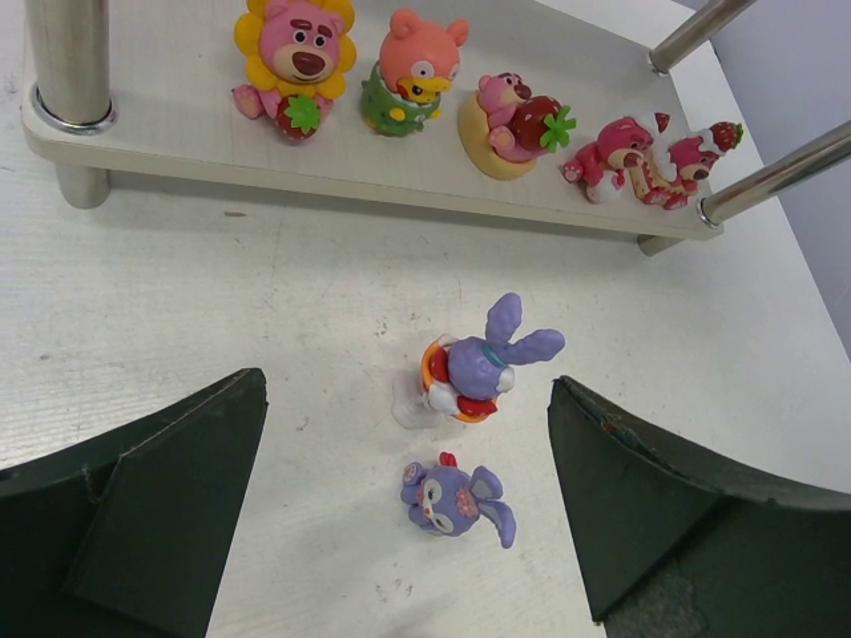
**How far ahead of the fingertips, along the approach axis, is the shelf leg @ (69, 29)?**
4.1 inches.

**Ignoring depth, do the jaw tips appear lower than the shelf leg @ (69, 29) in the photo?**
Yes.

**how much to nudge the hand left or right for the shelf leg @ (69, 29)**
Left: 4.6 inches.

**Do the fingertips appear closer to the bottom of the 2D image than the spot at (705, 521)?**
No.

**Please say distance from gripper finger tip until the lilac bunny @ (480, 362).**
4.9 inches.

